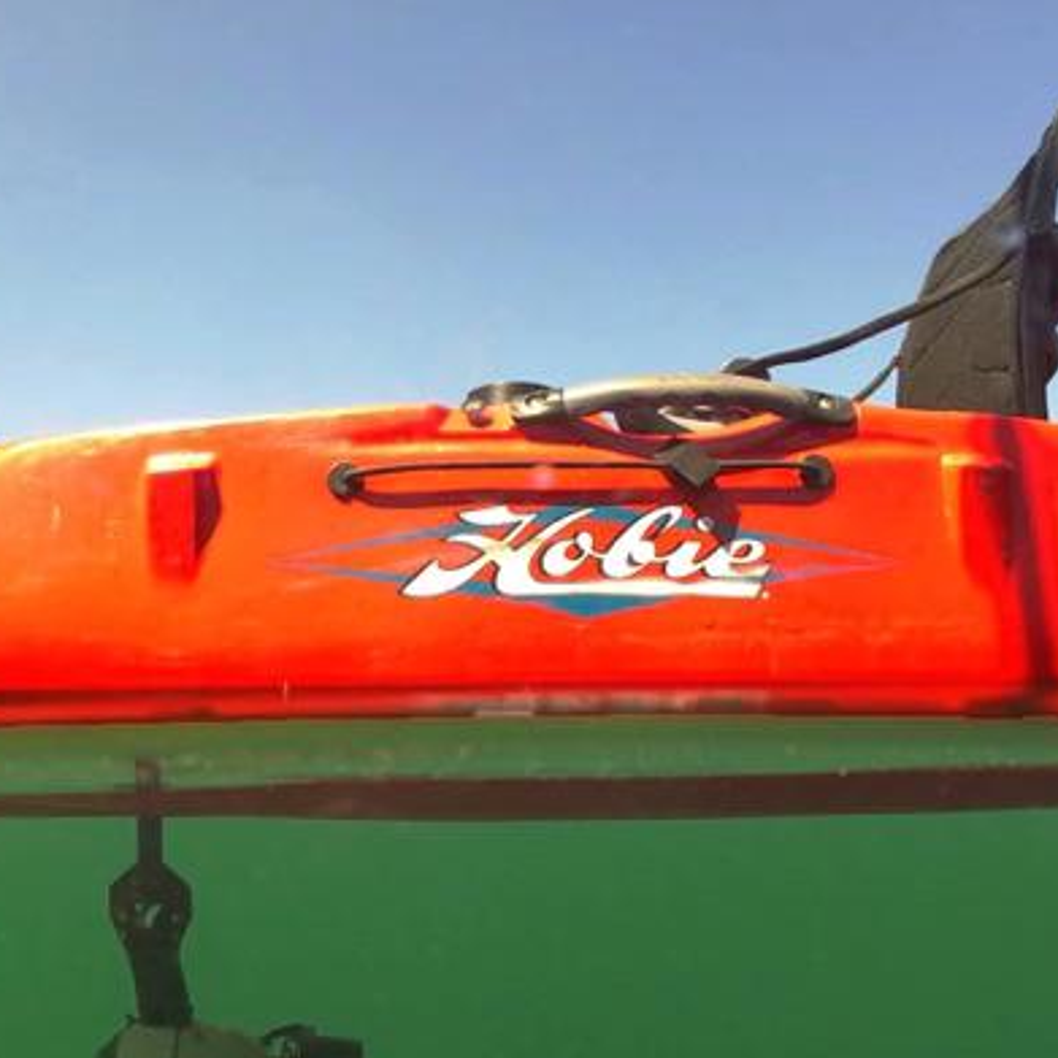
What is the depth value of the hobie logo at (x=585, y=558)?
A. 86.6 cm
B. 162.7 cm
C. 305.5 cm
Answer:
A. 86.6 cm
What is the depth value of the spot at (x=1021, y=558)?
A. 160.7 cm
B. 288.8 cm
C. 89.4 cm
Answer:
C. 89.4 cm
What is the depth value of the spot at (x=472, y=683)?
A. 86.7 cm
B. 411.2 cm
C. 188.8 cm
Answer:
A. 86.7 cm
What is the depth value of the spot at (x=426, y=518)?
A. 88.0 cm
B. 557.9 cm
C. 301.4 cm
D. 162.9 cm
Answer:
A. 88.0 cm
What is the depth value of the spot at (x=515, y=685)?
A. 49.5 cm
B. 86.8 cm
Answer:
B. 86.8 cm
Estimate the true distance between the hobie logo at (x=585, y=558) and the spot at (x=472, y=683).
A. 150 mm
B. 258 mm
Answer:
A. 150 mm
